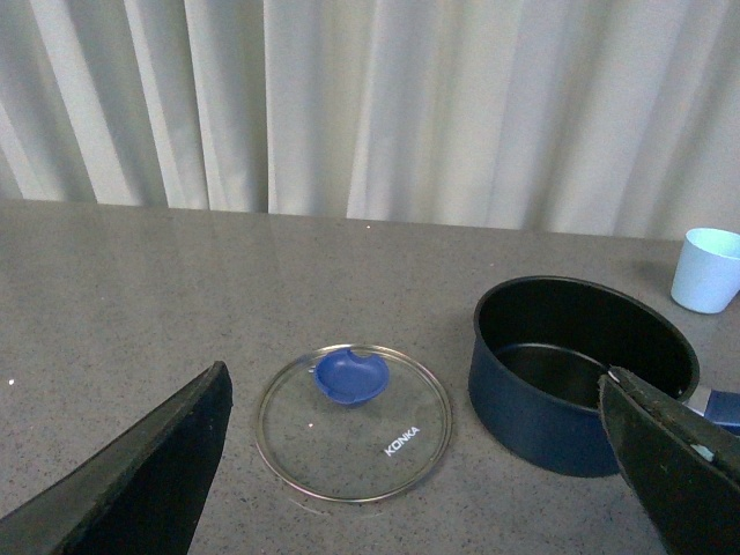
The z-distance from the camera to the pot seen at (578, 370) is 45.1 cm.
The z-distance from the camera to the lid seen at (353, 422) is 39.6 cm.
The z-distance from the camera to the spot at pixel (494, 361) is 34.7 cm.
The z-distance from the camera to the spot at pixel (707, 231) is 56.3 cm.
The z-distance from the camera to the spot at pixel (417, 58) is 62.6 cm.
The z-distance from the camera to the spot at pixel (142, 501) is 6.8 cm.
